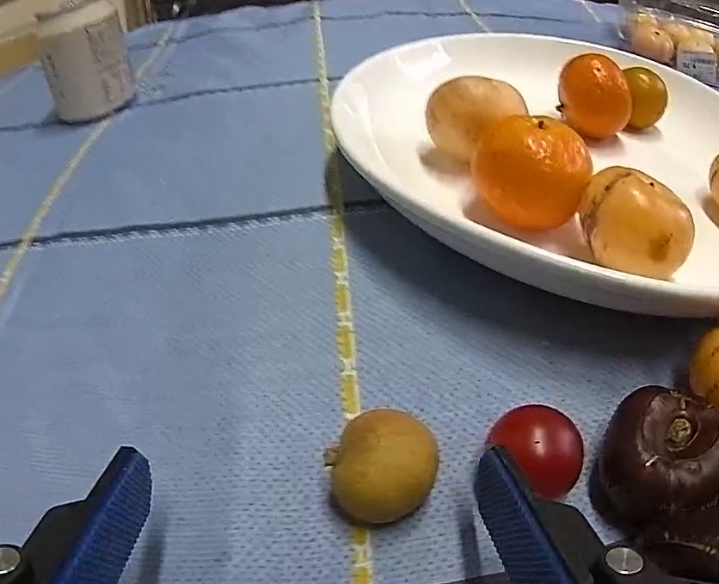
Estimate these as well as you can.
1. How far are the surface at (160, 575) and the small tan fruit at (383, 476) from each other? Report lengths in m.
~0.066 meters
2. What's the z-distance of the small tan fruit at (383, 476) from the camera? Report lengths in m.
0.119 meters from the camera.
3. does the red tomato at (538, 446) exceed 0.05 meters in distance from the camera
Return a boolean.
True
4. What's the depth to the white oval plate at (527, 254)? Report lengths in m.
I'd say 0.149 meters.
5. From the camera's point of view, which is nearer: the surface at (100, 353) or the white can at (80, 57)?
The closer one is the surface at (100, 353).
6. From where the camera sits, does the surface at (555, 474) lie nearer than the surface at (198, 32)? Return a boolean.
True
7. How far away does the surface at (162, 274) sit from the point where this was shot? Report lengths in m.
Depth: 0.205 meters.
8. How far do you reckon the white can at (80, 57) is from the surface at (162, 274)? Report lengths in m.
Looks like 0.211 meters.
